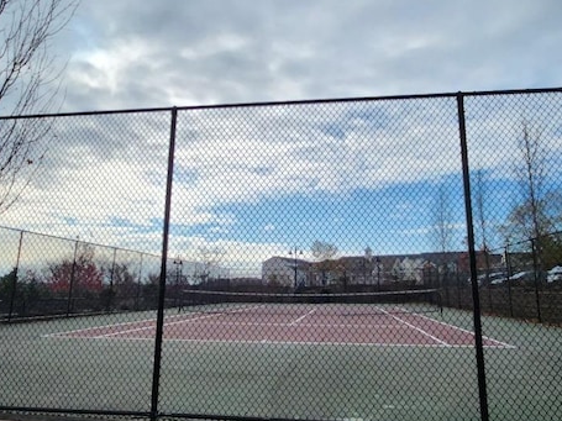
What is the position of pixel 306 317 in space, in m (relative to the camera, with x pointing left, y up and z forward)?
(-1.06, -4.37, 17.82)

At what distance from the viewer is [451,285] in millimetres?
18563

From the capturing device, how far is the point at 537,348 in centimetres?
857

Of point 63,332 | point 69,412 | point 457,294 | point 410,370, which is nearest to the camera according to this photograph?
point 69,412

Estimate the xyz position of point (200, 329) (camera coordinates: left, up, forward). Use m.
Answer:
(2.42, -3.58, 13.26)

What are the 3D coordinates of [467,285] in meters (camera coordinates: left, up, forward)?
(-7.57, -3.05, 17.62)

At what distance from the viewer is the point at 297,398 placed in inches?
202

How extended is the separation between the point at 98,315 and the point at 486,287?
588 inches

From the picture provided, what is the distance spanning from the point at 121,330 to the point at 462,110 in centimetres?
1204

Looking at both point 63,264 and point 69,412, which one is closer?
point 69,412

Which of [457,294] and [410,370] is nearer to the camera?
[410,370]

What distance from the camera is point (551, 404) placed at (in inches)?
186

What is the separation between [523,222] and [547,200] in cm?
151

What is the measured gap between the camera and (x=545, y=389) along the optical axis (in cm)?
539

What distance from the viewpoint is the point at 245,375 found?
640 cm

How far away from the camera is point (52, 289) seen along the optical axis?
14.5 meters

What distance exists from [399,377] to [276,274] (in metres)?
2.43

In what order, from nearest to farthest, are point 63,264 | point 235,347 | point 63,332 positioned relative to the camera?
point 235,347 < point 63,332 < point 63,264

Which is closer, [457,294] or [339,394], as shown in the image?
[339,394]

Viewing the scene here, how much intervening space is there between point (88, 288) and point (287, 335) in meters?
8.34

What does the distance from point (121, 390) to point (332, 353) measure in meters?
4.40

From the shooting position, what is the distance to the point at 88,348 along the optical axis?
9077 millimetres

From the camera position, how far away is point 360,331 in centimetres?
1294
